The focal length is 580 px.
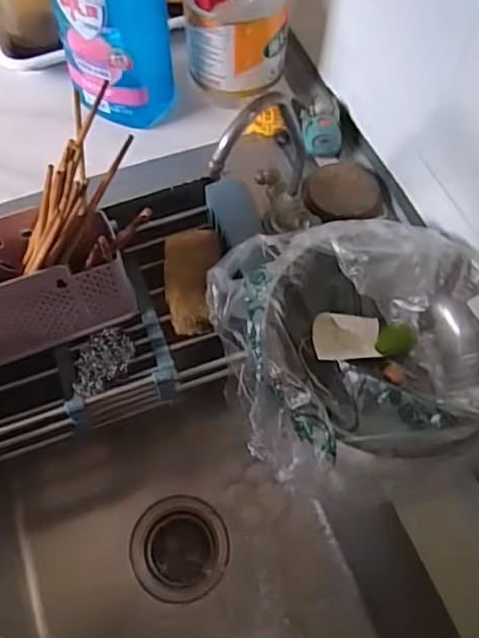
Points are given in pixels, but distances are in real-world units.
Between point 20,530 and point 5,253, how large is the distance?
36.4cm

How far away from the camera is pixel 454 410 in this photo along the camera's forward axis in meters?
0.465

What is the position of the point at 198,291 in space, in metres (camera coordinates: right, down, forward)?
(-0.044, -0.029, 0.611)

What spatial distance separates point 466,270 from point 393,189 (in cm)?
15.6

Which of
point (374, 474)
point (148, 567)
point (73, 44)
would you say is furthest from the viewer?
point (148, 567)

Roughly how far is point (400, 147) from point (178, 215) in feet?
0.890

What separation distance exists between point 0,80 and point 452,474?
0.654 meters

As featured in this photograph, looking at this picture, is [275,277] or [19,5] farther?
[19,5]

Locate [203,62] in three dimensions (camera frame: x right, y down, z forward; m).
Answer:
(-0.040, -0.281, 0.626)

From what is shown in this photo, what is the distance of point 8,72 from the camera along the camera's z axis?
68.4 centimetres

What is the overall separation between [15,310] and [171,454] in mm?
360

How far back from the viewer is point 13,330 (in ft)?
1.852

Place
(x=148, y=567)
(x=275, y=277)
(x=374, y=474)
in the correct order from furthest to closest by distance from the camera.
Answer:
(x=148, y=567) > (x=275, y=277) > (x=374, y=474)

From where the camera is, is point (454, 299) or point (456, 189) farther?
point (456, 189)

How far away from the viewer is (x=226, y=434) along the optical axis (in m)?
0.803

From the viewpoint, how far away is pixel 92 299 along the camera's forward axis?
580 millimetres

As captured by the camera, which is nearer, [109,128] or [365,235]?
[365,235]

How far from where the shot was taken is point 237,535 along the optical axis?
68.1cm

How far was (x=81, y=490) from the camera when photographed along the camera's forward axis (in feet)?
2.644

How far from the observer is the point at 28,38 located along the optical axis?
736 millimetres

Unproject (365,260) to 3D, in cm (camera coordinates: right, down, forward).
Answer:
(11.1, -5.2, 51.2)

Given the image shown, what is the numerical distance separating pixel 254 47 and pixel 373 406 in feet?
1.256

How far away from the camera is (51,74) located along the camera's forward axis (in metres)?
0.691
